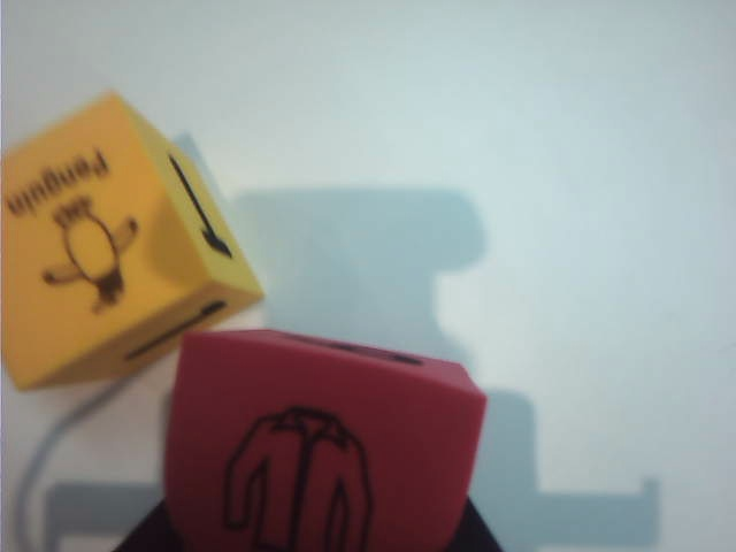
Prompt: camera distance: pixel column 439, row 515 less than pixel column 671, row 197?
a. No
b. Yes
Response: b

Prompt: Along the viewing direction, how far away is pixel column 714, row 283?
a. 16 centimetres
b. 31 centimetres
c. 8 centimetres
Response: a

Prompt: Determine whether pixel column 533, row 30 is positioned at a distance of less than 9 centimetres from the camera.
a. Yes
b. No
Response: b

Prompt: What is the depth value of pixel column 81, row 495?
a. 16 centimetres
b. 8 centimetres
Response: a

